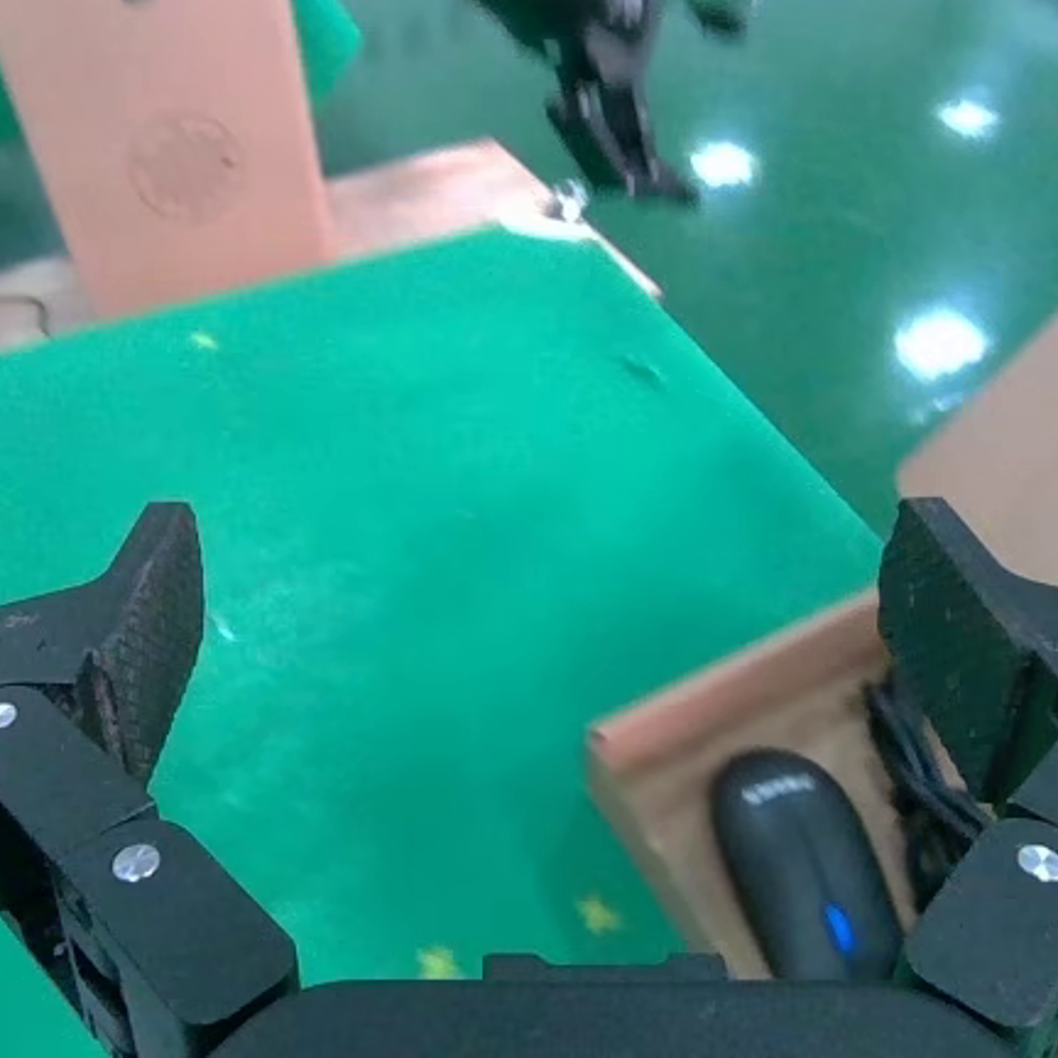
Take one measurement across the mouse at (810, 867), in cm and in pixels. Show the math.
Physical span ≈ 6.1 cm
Edge pixels: (736, 896), (871, 845)
Span in pixels = sqrt((871 - 736)^2 + (896 - 845)^2) = 144 px
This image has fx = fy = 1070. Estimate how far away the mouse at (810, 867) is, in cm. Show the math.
Depth = focal length * physical span / span in pixels = 1070 * 6.1 / 144 = 45.3 cm
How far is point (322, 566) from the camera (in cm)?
59.4
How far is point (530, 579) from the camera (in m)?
0.586
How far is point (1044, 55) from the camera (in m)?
2.308
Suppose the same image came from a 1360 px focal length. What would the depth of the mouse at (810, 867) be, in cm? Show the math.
Depth = focal length * physical span / span in pixels = 1360 * 6.1 / 144 = 57.6 cm
